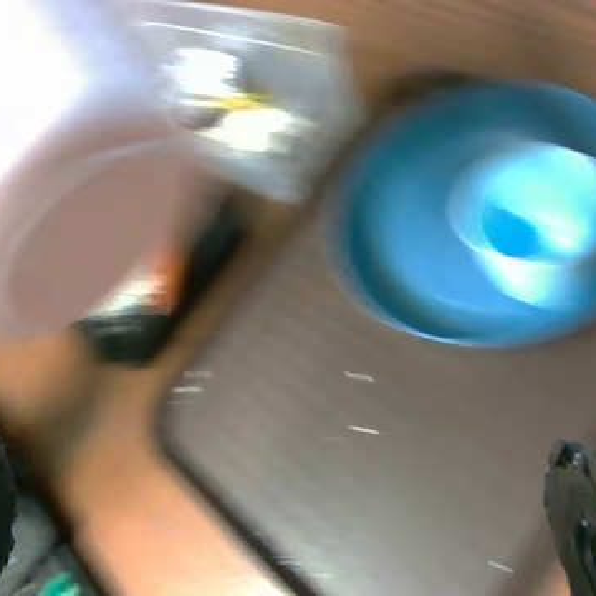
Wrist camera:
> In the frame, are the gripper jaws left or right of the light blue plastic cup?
left
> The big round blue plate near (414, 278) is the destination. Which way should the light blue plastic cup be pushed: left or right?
left
